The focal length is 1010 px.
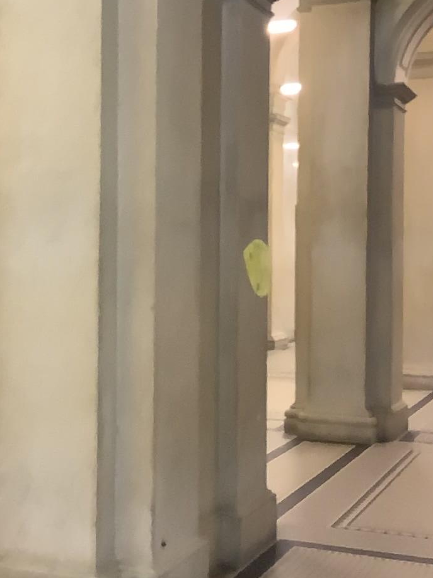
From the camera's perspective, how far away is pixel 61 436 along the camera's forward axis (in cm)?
435

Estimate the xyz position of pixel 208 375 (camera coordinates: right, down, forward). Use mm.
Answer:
(-40, 413, 4879)

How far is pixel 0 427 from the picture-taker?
14.7 feet

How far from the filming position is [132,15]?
4.47 m

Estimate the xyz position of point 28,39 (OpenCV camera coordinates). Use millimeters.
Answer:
(-819, -1087, 4358)

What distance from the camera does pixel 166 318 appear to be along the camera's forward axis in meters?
4.70

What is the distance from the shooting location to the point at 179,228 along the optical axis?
15.6 ft

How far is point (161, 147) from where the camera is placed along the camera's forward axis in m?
4.67

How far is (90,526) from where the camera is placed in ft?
14.4

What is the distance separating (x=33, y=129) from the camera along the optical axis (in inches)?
171

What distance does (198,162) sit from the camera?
4.80m
